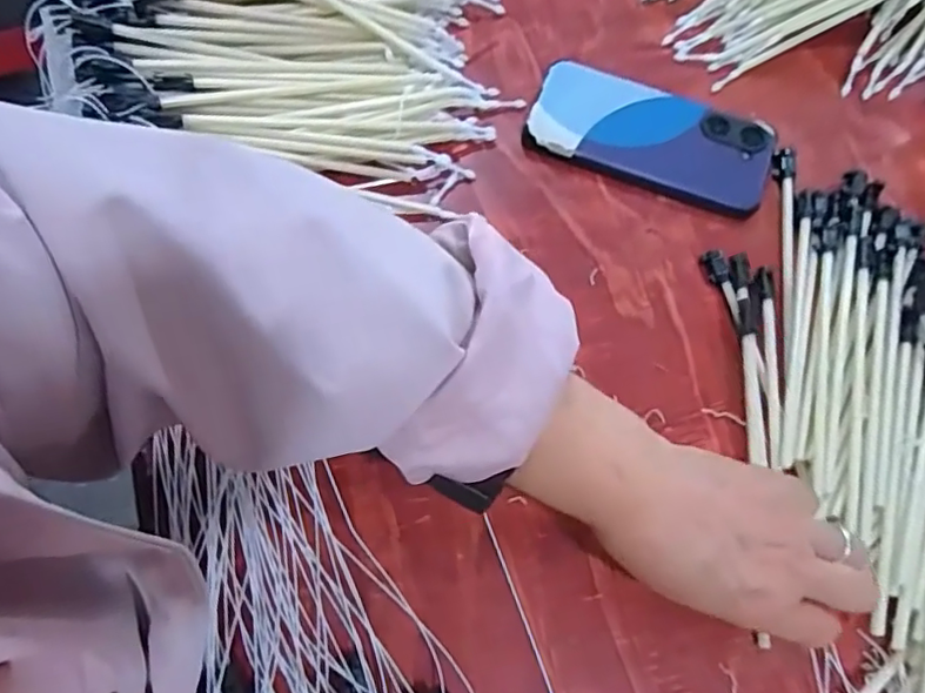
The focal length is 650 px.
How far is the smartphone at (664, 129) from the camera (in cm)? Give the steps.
Edges: (536, 98), (768, 178)
True span across the line of sight ≈ 17.1 cm
Span in pixels = √((768 - 536)² + (178 - 98)²) = 245 px
Depth = focal length × true span / span in pixels = 650 × 17.1 / 245 = 45.4 cm
